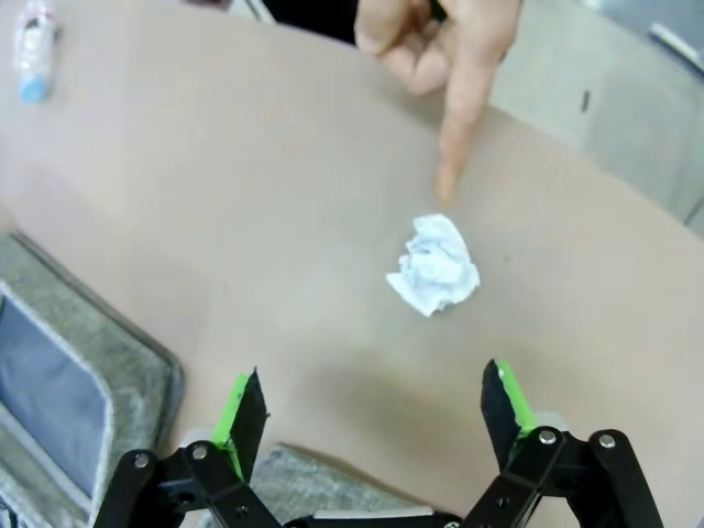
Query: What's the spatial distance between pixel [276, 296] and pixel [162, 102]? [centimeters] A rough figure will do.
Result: 20 centimeters
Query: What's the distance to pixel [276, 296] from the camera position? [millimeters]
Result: 276 millimeters
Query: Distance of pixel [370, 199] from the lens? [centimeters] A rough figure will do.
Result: 27 centimeters
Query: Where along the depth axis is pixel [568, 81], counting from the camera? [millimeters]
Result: 1106 millimeters
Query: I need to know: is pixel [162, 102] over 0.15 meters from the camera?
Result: yes
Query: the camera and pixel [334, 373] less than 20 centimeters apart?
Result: no
